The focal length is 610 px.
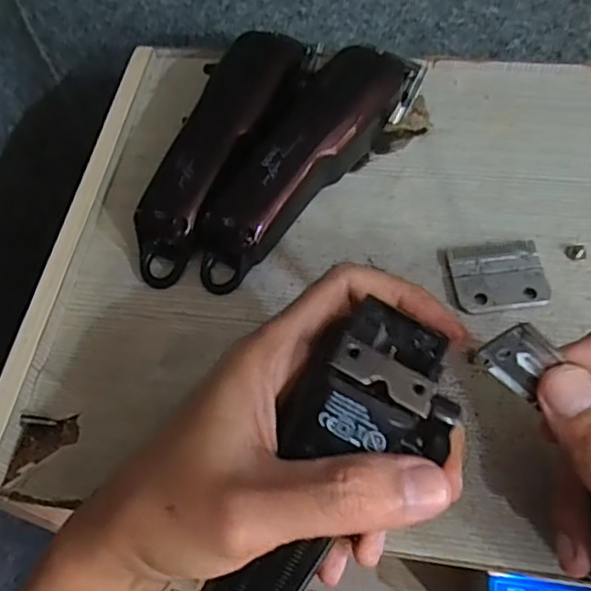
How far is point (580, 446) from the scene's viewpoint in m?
0.197

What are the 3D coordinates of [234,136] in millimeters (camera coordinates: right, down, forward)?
(-33, -86, 330)

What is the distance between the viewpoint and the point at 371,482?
0.624 ft

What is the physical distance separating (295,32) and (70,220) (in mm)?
223

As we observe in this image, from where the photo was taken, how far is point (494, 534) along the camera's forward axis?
260 millimetres

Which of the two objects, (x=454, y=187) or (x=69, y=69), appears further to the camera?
(x=69, y=69)

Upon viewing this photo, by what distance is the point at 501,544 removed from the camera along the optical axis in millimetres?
257

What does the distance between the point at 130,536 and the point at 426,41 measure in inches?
15.08

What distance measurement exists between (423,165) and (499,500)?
191 millimetres

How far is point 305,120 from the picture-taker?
1.069ft

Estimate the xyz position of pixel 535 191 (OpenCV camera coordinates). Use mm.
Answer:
(135, -58, 343)

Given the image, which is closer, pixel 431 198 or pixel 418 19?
pixel 431 198

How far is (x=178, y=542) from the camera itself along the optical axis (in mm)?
197

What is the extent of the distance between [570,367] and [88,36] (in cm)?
44.3

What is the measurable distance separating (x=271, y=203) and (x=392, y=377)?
0.137 m

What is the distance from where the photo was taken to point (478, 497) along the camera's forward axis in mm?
267

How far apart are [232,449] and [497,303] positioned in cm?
16.5

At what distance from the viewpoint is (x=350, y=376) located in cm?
20.3

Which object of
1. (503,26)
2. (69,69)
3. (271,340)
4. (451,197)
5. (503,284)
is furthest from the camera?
(69,69)

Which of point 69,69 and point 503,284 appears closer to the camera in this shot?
point 503,284

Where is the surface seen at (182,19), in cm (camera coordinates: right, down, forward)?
(-8.4, -20.6, 45.7)

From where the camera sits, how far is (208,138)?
0.329m

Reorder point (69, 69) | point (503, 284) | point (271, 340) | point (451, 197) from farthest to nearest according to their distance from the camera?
point (69, 69), point (451, 197), point (503, 284), point (271, 340)
